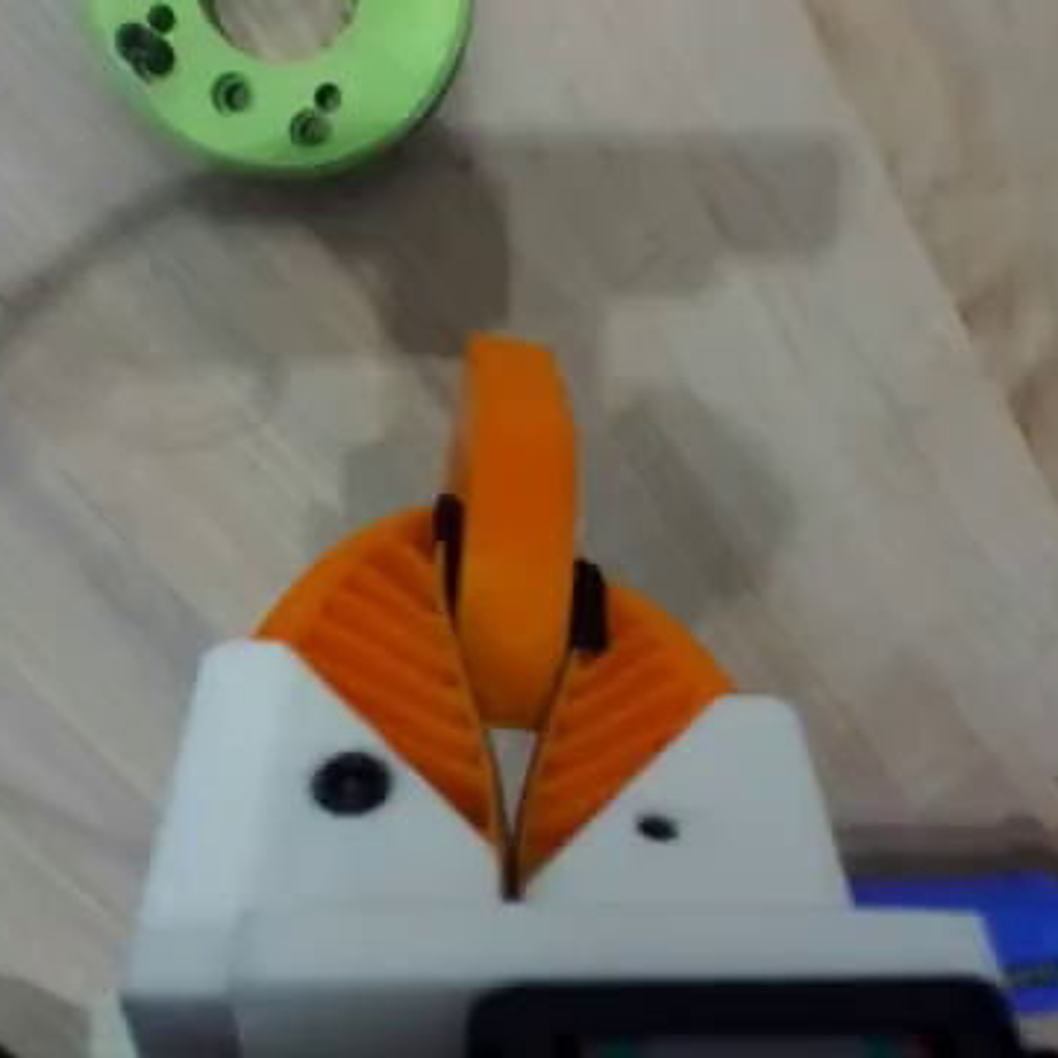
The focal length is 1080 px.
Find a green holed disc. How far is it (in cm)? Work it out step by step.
Pixel: (286, 119)
Edges: (124, 88), (445, 88)
Size in the image = 445 - 124 = 321 px
Real size ≈ 7.4 cm
Depth = focal length * real size / size in the image = 1080 * 7.4 / 321 = 24.9 cm
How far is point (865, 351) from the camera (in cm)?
31.3
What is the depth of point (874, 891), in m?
0.358
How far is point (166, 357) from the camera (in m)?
0.288
